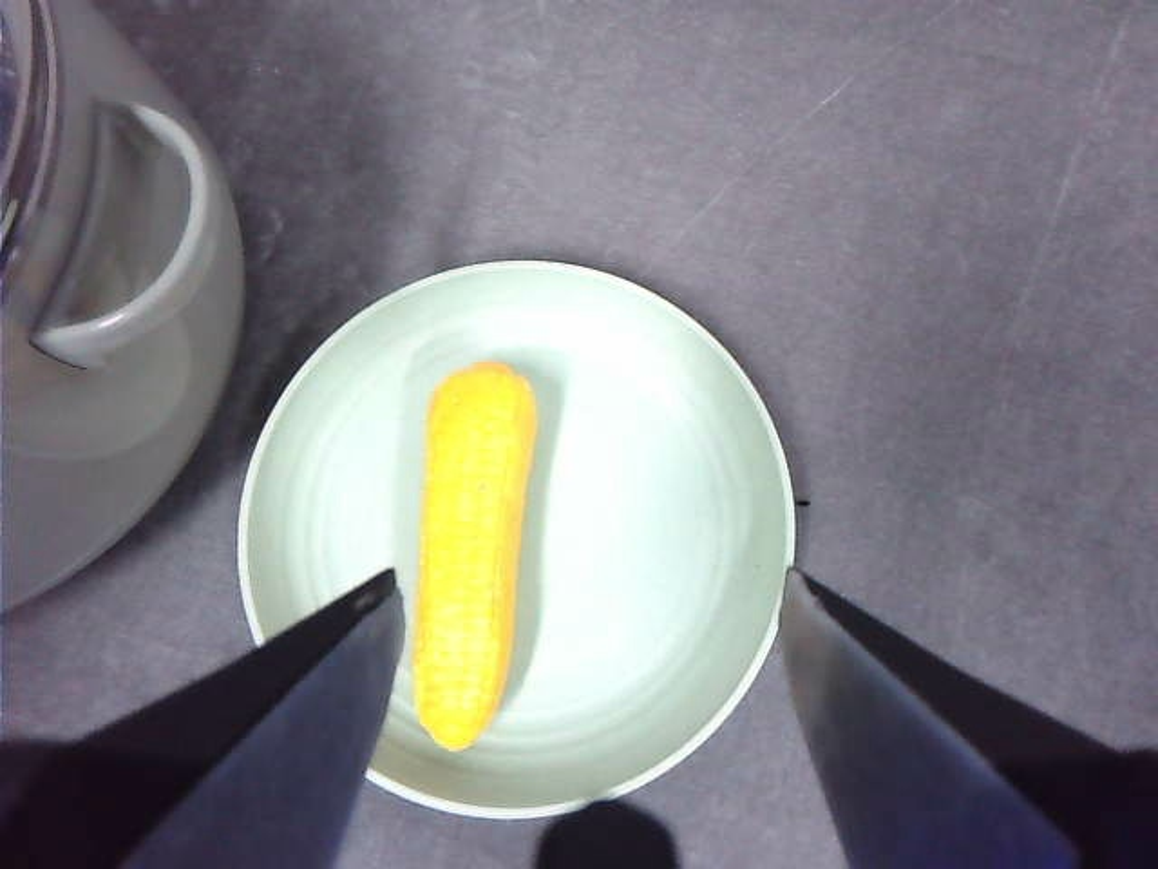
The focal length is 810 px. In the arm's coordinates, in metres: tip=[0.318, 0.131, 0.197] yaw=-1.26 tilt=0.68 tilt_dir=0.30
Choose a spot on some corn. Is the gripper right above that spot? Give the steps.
Corn: pixel (480, 424)
Spot straight below the gripper: (582, 645)
Offset right in the image: about -0.038 m
Offset up in the image: about 0.073 m
Image right, in the arm's axes = (cos(yaw), sin(yaw)) = (cos(-1.26), sin(-1.26)) = (0.306, -0.952)
Image up, in the arm's axes = (-sin(yaw), cos(yaw)) = (0.952, 0.306)
Move = offset right * image right + offset up * image up = -0.038 * (0.306, -0.952) + 0.073 * (0.952, 0.306) = (0.058, 0.059) m
New position = tip + move = (0.318, 0.131) + (0.058, 0.059) = (0.376, 0.190) m
Length of the move = sqrt(0.058^2 + 0.059^2) = 0.083 m
Lined up (within 0.02 m)? 0.083 >= 0.02, so no
